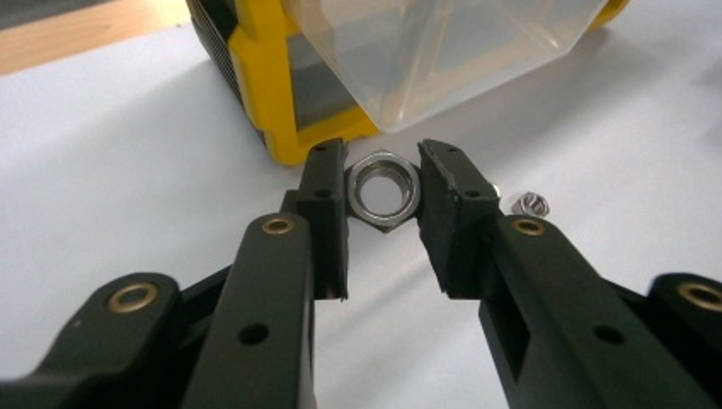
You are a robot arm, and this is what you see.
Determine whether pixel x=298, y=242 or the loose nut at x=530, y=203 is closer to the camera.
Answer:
pixel x=298, y=242
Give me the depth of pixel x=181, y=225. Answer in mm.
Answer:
247 mm
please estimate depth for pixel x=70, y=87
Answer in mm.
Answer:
300 mm
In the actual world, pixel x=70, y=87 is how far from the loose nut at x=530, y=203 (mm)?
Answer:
373 mm
